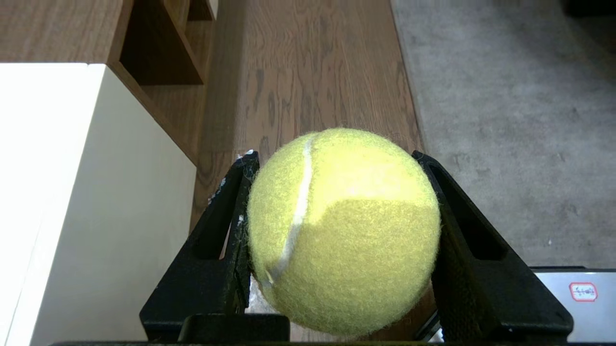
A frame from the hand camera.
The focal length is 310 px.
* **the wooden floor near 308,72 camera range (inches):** 31.9
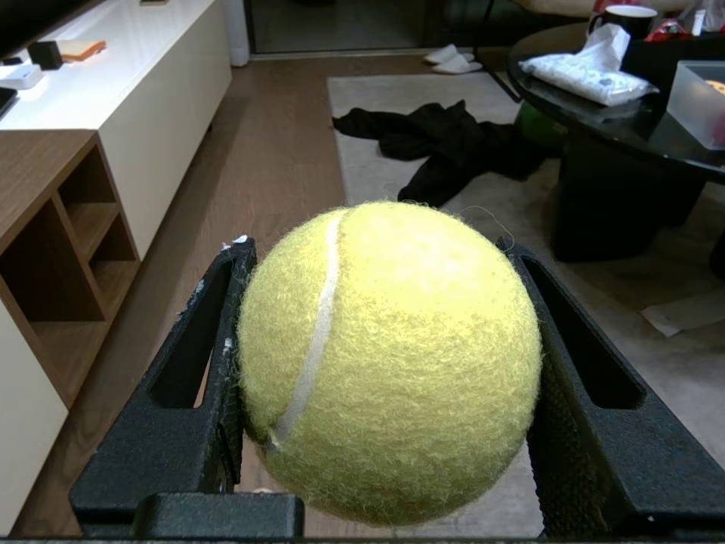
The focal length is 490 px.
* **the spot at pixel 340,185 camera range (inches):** 58.2
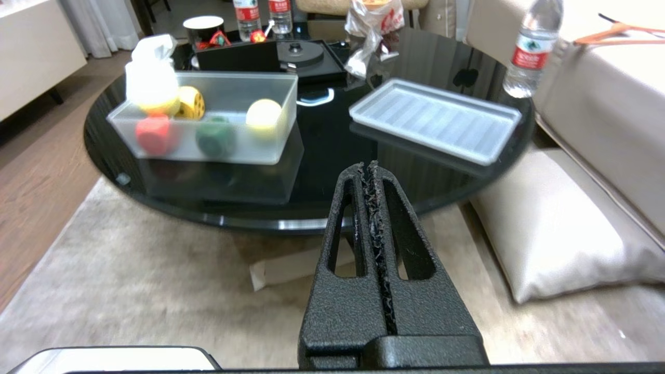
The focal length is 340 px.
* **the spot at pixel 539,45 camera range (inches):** 23.7
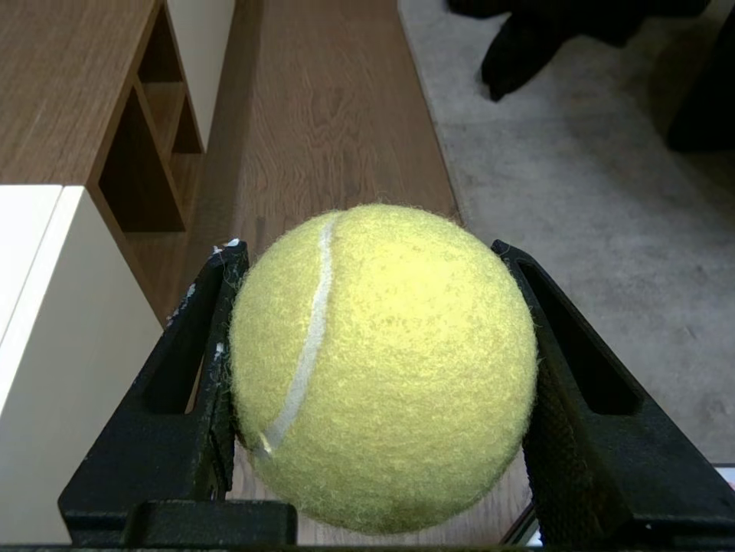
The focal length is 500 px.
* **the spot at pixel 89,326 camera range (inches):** 16.7
